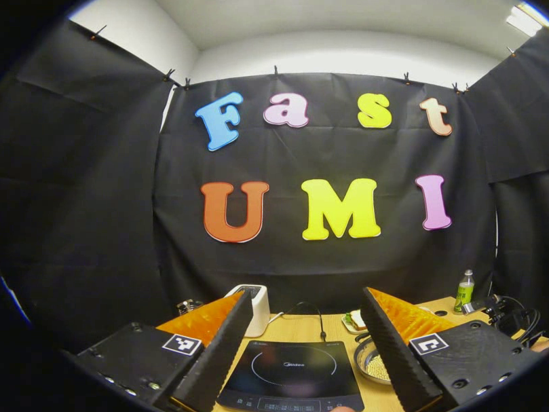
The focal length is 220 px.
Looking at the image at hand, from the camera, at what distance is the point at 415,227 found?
809mm

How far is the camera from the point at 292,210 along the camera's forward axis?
0.923 meters

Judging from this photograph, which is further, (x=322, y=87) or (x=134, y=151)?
(x=322, y=87)

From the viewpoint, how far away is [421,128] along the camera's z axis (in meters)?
0.887

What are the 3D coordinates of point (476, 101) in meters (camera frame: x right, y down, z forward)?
(1.197, -0.735, 0.726)

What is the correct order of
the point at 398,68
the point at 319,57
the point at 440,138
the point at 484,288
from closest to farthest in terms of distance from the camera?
the point at 484,288
the point at 440,138
the point at 398,68
the point at 319,57

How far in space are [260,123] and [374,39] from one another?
5.873ft

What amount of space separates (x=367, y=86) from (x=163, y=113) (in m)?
1.190

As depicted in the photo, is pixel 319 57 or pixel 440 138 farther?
pixel 319 57

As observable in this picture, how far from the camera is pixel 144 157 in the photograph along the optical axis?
92.2 centimetres

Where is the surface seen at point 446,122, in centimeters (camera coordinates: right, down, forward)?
(95.5, -54.5, 85.8)

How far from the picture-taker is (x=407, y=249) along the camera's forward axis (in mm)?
801

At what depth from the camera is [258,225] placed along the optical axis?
3.037 feet

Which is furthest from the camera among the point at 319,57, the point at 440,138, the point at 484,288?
the point at 319,57

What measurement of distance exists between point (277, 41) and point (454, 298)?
109.85 inches

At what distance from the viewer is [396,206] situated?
856mm

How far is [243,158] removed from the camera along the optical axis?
0.983 m

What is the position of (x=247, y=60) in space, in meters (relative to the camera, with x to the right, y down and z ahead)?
(-0.346, -1.605, 1.683)

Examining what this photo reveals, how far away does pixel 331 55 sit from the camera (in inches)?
56.64

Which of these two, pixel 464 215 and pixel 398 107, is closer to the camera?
pixel 464 215

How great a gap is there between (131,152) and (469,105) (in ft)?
6.417

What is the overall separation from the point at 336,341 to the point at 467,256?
775 millimetres

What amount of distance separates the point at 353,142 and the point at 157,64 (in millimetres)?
1939
